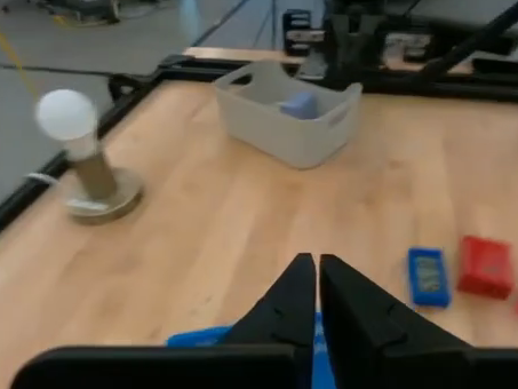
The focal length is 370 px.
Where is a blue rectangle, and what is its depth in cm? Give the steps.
Pixel: (429, 277)
Endpoints: (408, 278), (446, 278)
Apparent size = 446 − 408 = 38 px
Real size ≈ 3.6 cm
Depth = focal length × real size / apparent size = 370 × 3.6 / 38 = 35.1 cm
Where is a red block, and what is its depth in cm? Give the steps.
Pixel: (485, 264)
Endpoints: (484, 296), (488, 240)
Apparent size = √((488 − 484)² + (296 − 240)²) = 56 px
Real size ≈ 5.8 cm
Depth = focal length × real size / apparent size = 370 × 5.8 / 56 = 38.3 cm
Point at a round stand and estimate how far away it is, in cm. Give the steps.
Pixel: (118, 201)
Endpoints: (71, 215), (140, 181)
Apparent size = √((140 − 71)² + (215 − 181)²) = 77 px
Real size ≈ 9.3 cm
Depth = focal length × real size / apparent size = 370 × 9.3 / 77 = 44.7 cm
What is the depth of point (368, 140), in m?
0.58
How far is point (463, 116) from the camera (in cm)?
63.5
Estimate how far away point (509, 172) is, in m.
0.51
